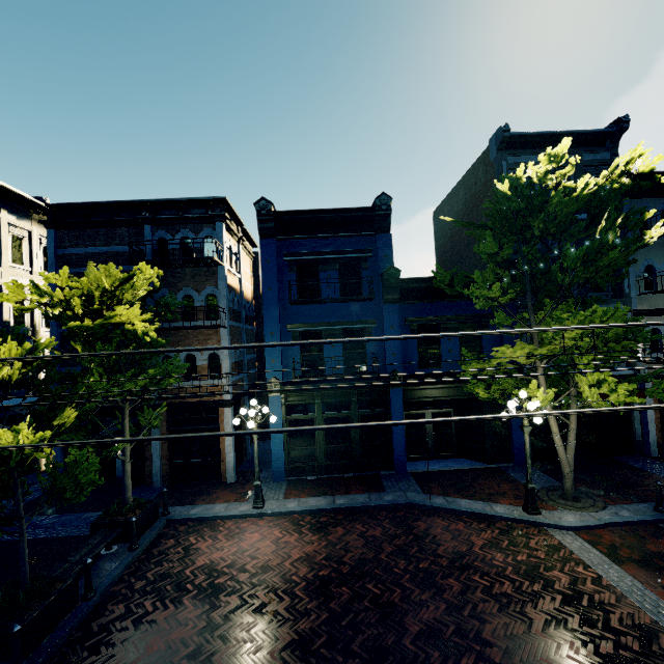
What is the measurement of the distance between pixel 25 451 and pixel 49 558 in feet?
17.5

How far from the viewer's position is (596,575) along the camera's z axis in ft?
25.0

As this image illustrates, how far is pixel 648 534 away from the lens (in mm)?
8953

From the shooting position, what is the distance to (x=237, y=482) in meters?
13.7

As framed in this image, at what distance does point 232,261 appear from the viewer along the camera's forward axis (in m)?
16.0

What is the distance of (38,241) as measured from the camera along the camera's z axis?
1738 centimetres

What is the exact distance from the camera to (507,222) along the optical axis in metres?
12.0

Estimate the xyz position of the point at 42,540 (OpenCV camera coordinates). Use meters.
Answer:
(-8.89, 6.38, 10.18)

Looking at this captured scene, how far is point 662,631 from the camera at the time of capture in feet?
20.1

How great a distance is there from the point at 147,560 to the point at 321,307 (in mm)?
9963

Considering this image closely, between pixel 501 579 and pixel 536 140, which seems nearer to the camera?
pixel 501 579

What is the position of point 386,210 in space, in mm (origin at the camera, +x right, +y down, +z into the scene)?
(2221, -4971, 13539)

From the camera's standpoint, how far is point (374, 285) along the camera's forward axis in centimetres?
1420

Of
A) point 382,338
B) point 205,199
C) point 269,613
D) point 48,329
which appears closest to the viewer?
point 382,338

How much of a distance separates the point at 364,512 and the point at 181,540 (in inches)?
225

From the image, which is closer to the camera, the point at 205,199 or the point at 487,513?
the point at 487,513

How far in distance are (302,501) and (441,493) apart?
4.93 metres

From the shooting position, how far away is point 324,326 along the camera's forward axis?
1392 centimetres

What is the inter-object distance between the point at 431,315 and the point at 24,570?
14.0 m

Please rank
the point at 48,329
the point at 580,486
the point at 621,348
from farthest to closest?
the point at 48,329 → the point at 580,486 → the point at 621,348

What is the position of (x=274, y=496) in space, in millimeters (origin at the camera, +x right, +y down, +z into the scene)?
(-2116, 6044, 12203)

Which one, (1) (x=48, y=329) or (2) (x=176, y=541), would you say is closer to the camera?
(2) (x=176, y=541)

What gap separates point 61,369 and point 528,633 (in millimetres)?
17283
